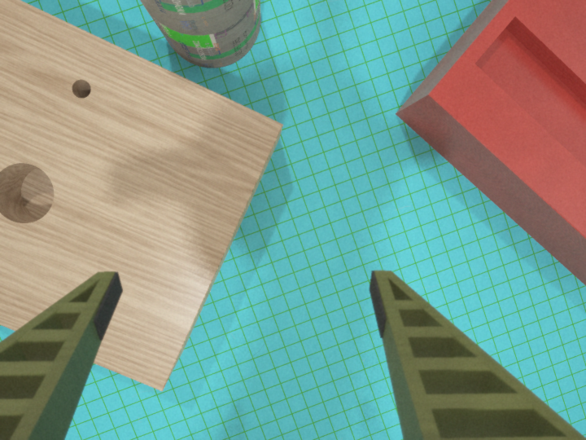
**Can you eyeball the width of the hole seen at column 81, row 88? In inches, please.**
Roughly 0.4 inches.

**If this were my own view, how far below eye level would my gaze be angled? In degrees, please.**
Roughly 85°.

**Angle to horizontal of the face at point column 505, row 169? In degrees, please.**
Roughly 89°.

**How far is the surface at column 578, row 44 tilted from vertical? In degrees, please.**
Roughly 90°.

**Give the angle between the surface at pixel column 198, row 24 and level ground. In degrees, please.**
Roughly 90°.

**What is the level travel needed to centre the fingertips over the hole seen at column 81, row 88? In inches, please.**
Roughly 4.8 inches.

